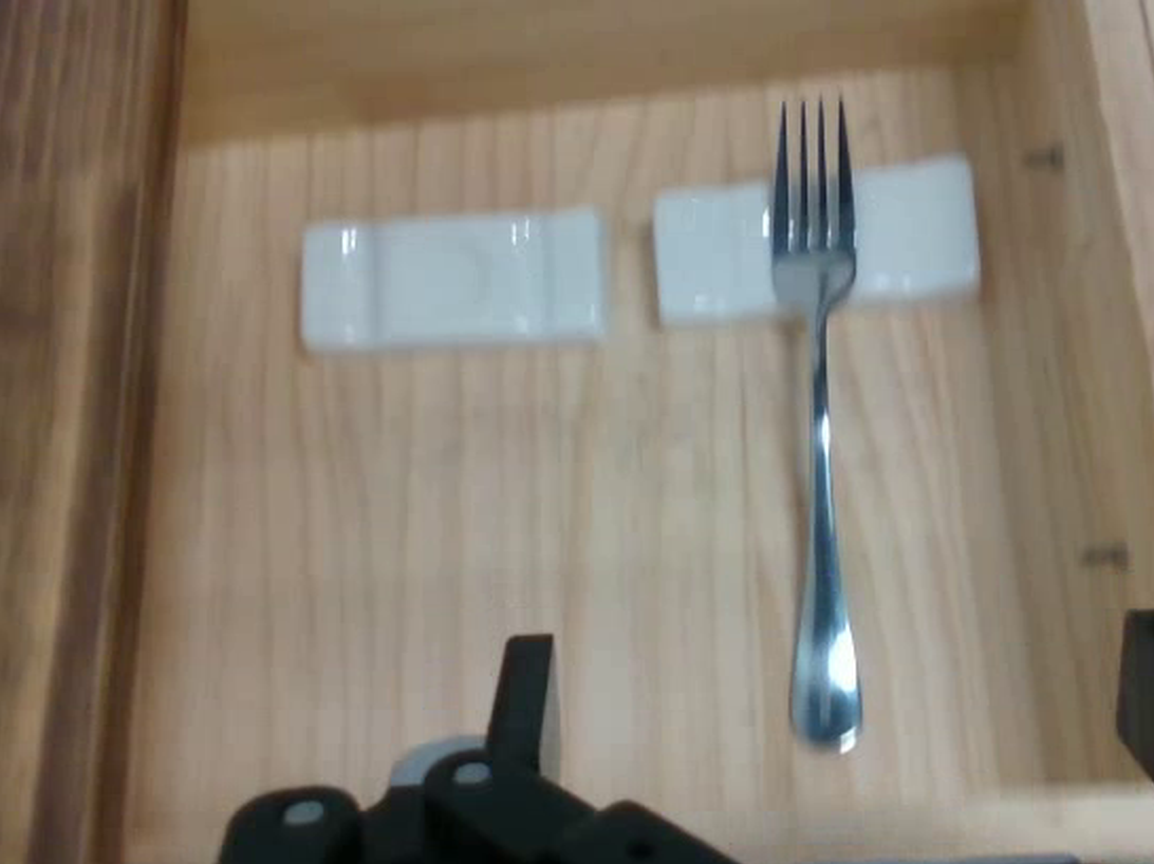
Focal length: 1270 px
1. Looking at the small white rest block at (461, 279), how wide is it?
4.4 cm
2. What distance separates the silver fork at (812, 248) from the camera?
40.3 cm
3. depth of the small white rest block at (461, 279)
42.2 cm
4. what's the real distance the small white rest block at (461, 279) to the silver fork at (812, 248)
11.5 cm
